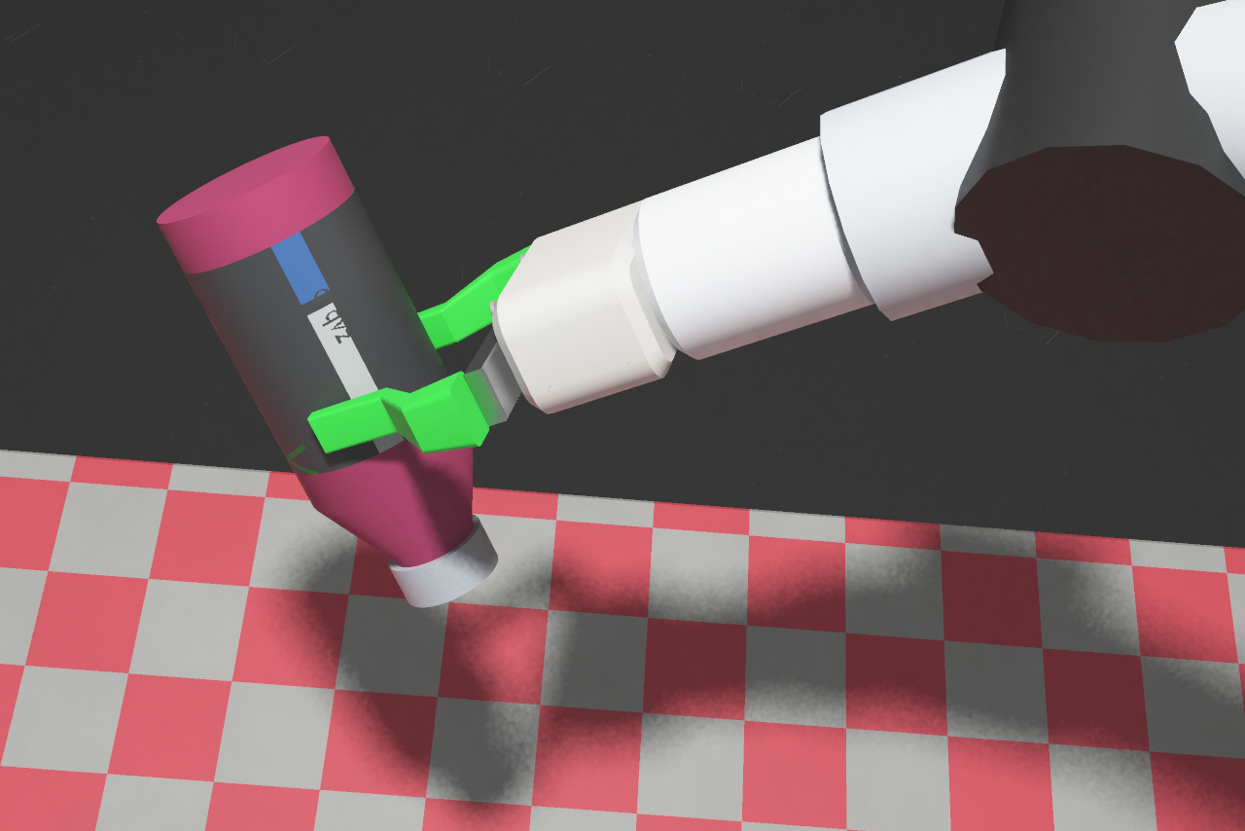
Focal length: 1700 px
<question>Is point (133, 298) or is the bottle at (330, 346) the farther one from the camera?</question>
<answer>Point (133, 298).</answer>
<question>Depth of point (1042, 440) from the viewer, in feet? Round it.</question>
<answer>Around 6 ft.</answer>
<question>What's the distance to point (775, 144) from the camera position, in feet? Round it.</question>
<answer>Around 7 ft.</answer>
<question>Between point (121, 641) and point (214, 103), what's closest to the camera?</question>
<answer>Point (121, 641).</answer>
